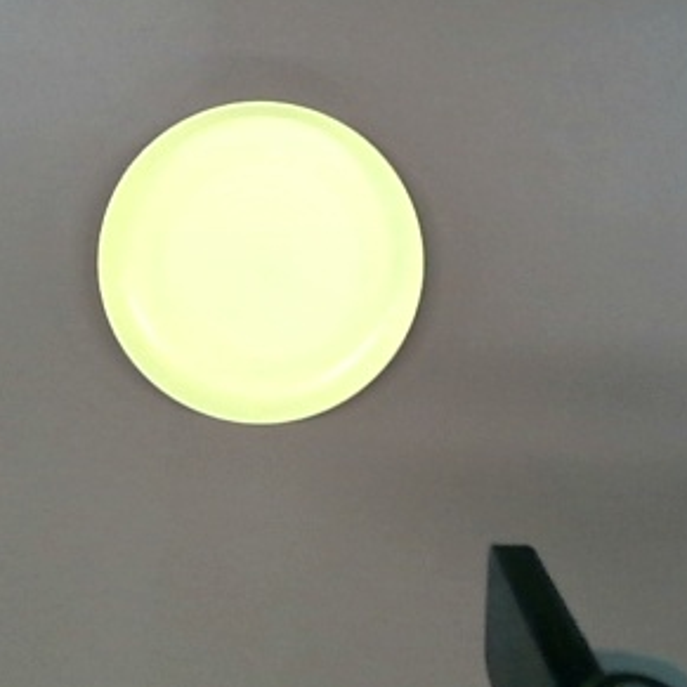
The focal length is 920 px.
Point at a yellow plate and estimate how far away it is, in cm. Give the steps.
Location: (260, 237)
Edge pixels: (117, 191), (404, 335)
Size in pixels = √((404 - 117)² + (335 - 191)²) = 321 px
Actual size ≈ 18.5 cm
Distance = focal length × actual size / size in pixels = 920 × 18.5 / 321 = 53.0 cm
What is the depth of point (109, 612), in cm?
56.2
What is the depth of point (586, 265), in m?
0.54
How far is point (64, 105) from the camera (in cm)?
53.2
